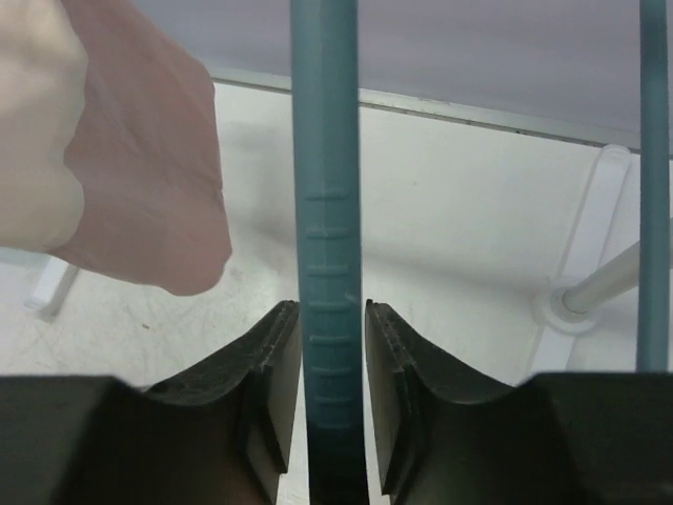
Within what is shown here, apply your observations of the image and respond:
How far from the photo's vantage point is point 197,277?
0.37 meters

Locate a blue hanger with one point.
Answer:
(326, 210)

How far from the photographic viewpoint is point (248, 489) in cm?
7.2

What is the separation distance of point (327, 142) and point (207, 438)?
67mm

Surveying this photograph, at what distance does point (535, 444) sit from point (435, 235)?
0.46 meters

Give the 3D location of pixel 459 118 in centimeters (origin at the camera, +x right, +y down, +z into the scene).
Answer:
(15.5, -16.6, 51.5)

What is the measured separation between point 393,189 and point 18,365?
526mm

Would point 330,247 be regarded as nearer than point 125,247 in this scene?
Yes

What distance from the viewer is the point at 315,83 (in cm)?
9.3

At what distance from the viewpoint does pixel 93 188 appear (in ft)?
0.88

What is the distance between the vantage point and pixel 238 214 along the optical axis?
0.53 metres

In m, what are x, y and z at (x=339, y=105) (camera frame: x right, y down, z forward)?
(0.001, -0.033, 0.094)

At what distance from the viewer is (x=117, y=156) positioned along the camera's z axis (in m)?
0.30

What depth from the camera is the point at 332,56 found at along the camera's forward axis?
0.301 feet

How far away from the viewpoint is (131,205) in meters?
0.30

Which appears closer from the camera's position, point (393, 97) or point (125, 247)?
point (125, 247)

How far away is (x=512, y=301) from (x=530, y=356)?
58 millimetres

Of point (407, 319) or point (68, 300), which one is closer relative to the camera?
point (407, 319)

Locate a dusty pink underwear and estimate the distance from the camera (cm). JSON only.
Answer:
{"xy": [137, 179], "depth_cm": 31.9}
